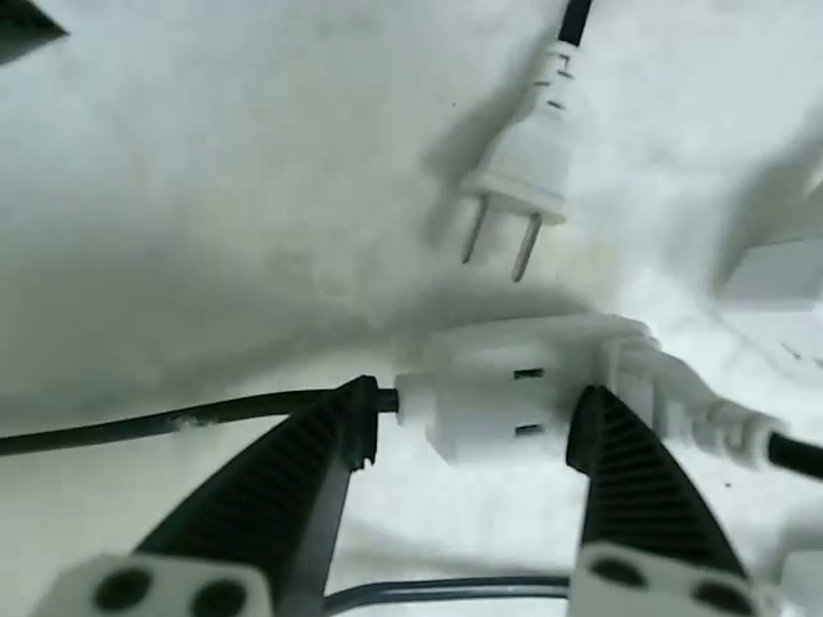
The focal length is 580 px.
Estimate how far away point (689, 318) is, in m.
0.150
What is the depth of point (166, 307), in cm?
13.0
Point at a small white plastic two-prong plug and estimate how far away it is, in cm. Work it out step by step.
Position in the image: (518, 179)
Edges: (483, 157), (569, 163)
Apparent span = √((569 - 483)² + (163 - 157)²) = 86 px
Physical span ≈ 2.1 cm
Depth = focal length · physical span / apparent span = 580 · 2.1 / 86 = 14.2 cm
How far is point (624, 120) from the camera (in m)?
0.140
